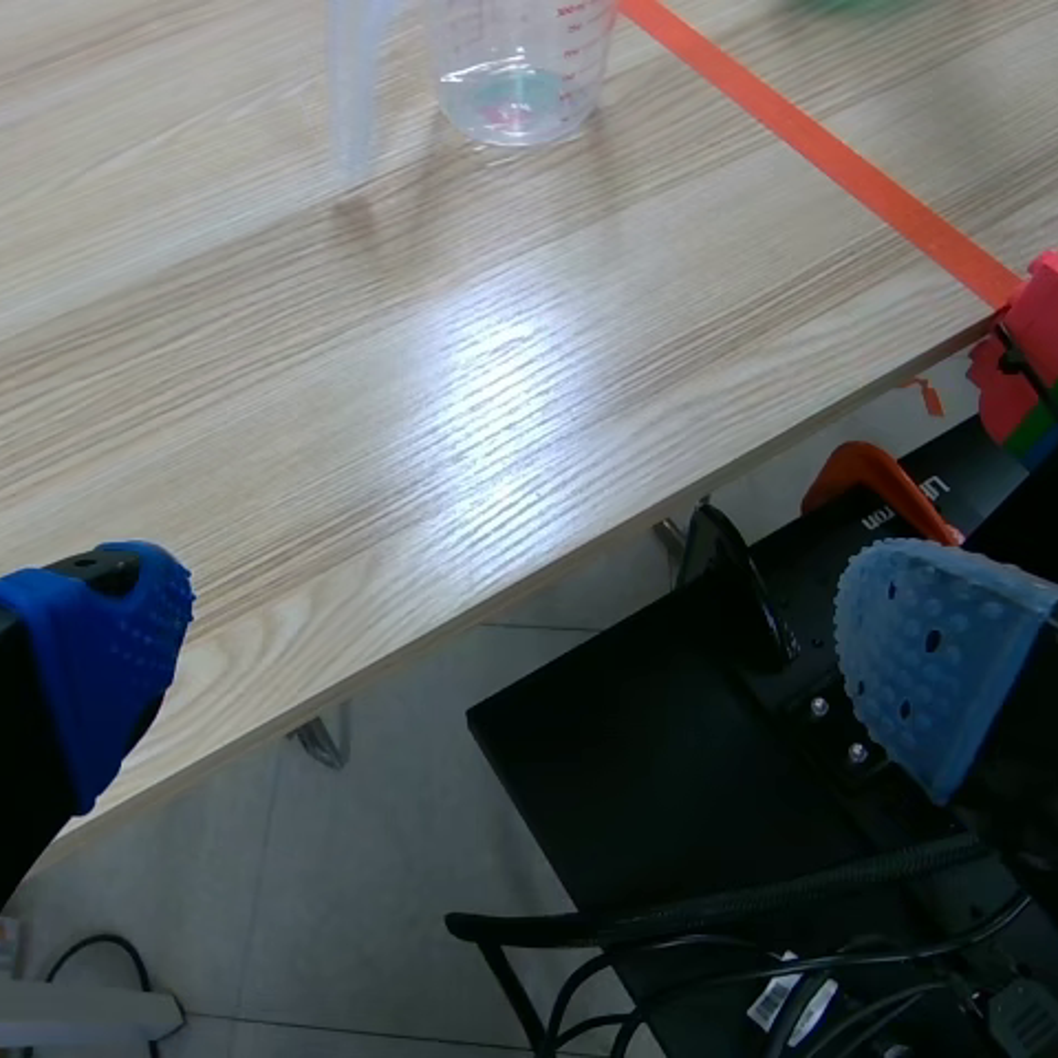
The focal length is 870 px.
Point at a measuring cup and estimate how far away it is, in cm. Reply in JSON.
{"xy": [519, 65], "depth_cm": 34.7}
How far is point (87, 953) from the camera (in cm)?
93.0
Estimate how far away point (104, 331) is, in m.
0.349
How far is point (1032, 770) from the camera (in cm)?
8.5
